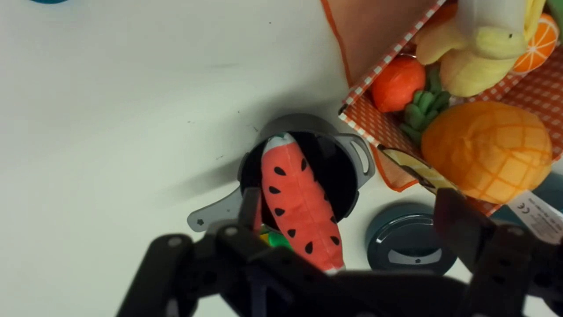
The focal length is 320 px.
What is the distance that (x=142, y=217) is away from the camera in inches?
17.12

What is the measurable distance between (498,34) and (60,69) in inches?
16.21

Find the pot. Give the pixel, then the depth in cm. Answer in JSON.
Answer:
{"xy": [336, 169], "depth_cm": 33.0}

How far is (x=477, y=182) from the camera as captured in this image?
272 millimetres

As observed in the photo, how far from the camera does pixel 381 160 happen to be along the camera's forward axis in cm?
39.5

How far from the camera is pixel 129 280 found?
47.9 centimetres

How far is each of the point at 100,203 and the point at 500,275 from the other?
0.452 m

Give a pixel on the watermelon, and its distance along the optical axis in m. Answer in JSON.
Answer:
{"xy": [301, 202], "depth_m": 0.293}

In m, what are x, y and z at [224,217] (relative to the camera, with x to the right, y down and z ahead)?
(-0.062, 0.063, 0.350)

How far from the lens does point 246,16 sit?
13.27 inches

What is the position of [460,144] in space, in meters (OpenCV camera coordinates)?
(0.153, -0.013, 0.276)

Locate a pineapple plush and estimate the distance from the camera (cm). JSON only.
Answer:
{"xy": [486, 150], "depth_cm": 26.1}

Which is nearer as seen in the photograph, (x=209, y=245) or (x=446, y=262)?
(x=209, y=245)

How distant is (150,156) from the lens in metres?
0.400

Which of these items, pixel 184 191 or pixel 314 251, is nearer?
pixel 314 251

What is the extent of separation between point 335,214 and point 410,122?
12.2 cm

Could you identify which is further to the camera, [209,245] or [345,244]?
[345,244]

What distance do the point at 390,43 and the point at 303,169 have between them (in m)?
0.174

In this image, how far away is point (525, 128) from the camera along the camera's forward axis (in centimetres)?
25.6

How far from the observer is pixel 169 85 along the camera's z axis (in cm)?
36.5
